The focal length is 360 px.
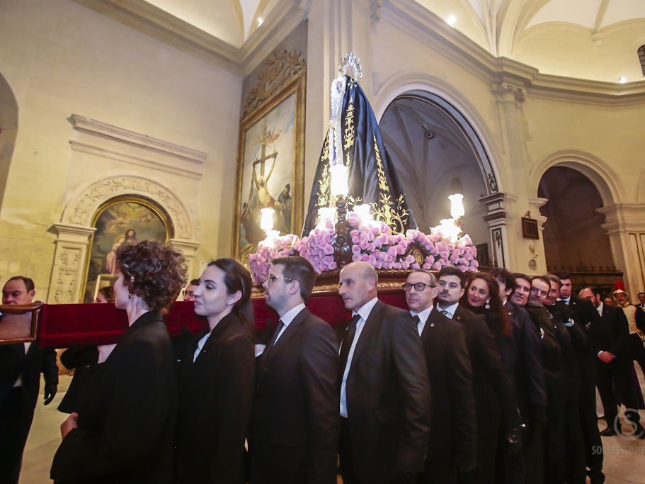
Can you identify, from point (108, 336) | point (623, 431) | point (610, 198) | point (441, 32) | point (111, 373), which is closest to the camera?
point (111, 373)

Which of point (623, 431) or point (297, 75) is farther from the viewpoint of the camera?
point (297, 75)

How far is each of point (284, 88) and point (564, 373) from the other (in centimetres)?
624

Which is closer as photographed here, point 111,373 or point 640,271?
point 111,373

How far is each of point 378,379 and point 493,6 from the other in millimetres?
10728

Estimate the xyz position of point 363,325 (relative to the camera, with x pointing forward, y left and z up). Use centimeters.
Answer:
(189, -22, -44)

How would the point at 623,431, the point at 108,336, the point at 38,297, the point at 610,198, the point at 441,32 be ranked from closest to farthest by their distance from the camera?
the point at 108,336 → the point at 623,431 → the point at 38,297 → the point at 441,32 → the point at 610,198

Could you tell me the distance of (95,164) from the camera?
6595mm

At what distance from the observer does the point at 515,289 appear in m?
2.98

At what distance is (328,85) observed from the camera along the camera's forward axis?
569cm

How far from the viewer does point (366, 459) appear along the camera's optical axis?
1640 mm

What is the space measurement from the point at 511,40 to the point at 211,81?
7784 millimetres

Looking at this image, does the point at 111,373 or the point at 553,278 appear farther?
the point at 553,278

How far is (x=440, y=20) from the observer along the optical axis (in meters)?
7.58

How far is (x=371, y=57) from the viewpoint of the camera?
6196mm

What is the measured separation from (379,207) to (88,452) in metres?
3.10

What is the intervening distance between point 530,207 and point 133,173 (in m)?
8.87

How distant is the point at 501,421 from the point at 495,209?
22.6 ft

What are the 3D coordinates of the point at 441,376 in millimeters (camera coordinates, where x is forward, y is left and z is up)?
(1999, -671, -755)

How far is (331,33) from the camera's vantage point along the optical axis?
5.87 m

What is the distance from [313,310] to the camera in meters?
2.41

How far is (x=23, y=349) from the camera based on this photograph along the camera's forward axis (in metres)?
2.42

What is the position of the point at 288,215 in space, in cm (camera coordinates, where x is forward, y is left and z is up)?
(620, 57, 46)
